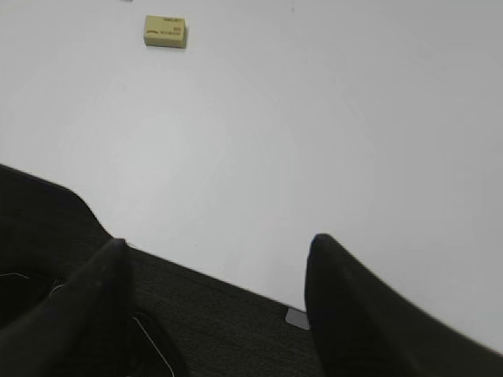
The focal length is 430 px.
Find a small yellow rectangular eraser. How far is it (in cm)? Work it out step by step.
Pixel: (165, 31)
Endpoints: (145, 30), (185, 33)
Span in pixels = sqrt((185 - 145)^2 + (33 - 30)^2) = 40 px
Actual span: about 3.2 cm
Distance from the camera = focal length * actual span / span in pixels = 430 * 3.2 / 40 = 34.4 cm
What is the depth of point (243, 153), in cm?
32.4
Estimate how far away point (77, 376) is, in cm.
7.8
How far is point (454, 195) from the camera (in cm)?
31.9
